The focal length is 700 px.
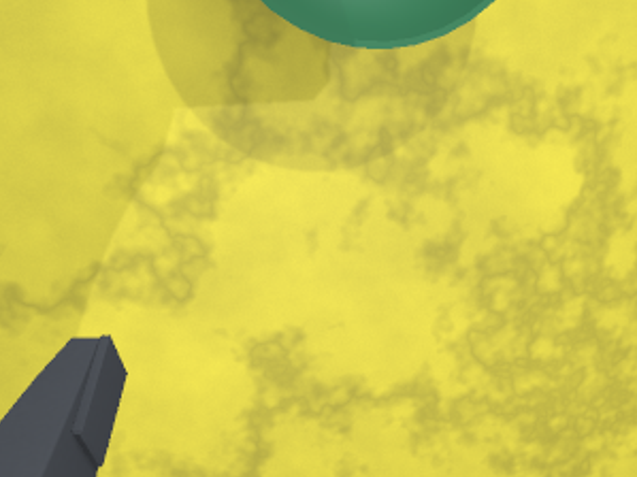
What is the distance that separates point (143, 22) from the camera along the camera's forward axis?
11.78 inches

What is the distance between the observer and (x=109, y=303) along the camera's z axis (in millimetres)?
333

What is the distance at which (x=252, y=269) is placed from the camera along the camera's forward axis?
337 mm

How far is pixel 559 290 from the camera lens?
0.361 meters

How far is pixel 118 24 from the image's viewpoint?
29.8 cm

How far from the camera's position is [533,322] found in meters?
0.365

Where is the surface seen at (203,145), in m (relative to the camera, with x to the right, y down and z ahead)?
(-0.050, -0.041, 0.317)

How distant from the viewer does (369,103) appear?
1.050ft

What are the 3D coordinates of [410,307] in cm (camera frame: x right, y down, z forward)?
(4.7, 3.6, 35.3)

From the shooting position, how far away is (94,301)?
0.332m

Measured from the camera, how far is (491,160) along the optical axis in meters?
0.335
